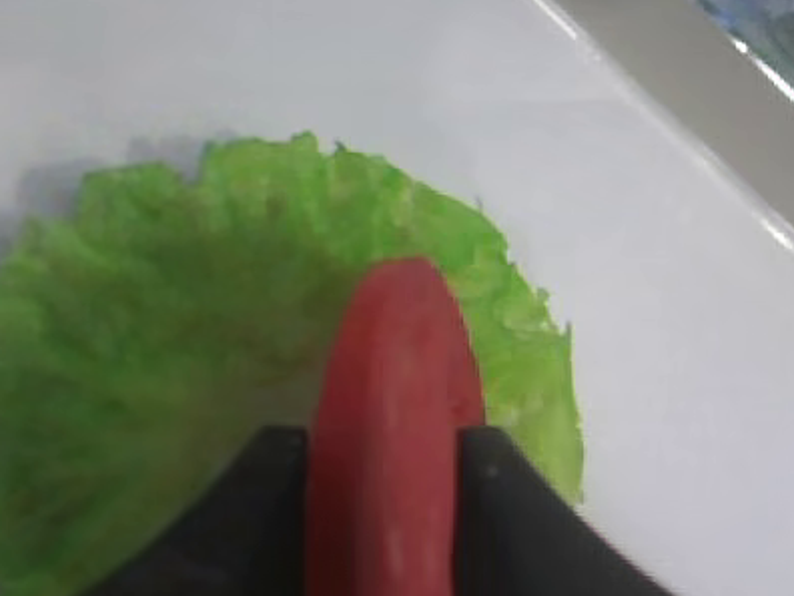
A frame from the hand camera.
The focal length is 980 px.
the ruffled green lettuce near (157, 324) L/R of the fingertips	Left.
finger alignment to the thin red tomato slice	Right: 0.2 cm, up: 1.6 cm.
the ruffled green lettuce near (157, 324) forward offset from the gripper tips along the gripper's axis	5.9 cm.
